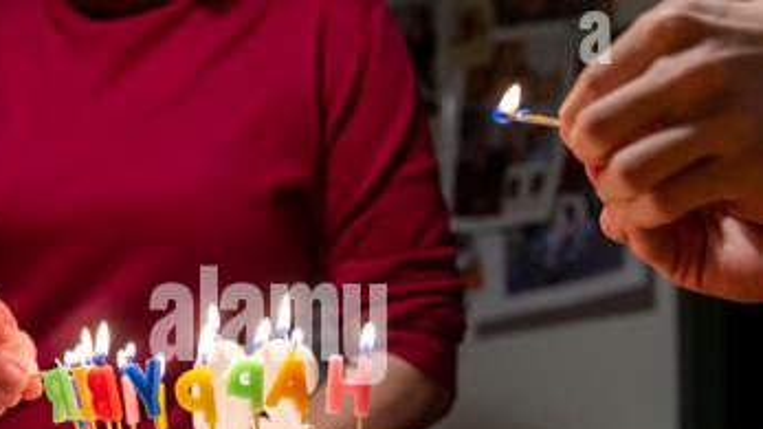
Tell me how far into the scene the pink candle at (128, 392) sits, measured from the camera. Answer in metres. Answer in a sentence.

In camera coordinates, the pink candle at (128, 392) has a depth of 1.36 m.

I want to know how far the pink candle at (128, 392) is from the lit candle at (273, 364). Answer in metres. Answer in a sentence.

The Euclidean distance from the pink candle at (128, 392) to the lit candle at (273, 364) measures 0.09 m.

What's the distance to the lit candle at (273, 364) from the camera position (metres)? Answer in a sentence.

Along the camera's viewing axis, the lit candle at (273, 364) is 1.36 m out.

